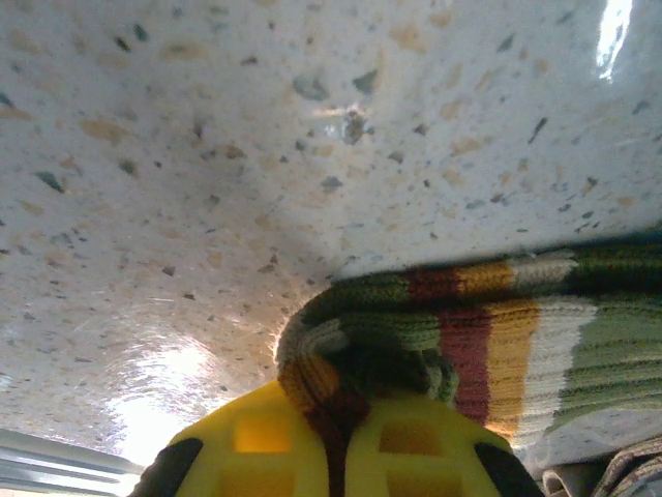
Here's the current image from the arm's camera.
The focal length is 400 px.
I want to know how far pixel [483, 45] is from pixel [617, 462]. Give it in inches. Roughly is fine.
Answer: I'd say 11 inches.
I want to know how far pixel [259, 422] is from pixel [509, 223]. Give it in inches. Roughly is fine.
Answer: I'd say 2 inches.
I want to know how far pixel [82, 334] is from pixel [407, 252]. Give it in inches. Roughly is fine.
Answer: I'd say 3 inches.
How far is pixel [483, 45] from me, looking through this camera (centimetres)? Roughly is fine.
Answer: It's 4 centimetres away.
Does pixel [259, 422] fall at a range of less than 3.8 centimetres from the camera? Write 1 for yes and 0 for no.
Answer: 0
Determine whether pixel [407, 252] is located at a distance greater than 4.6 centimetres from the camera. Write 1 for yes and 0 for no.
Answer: 1
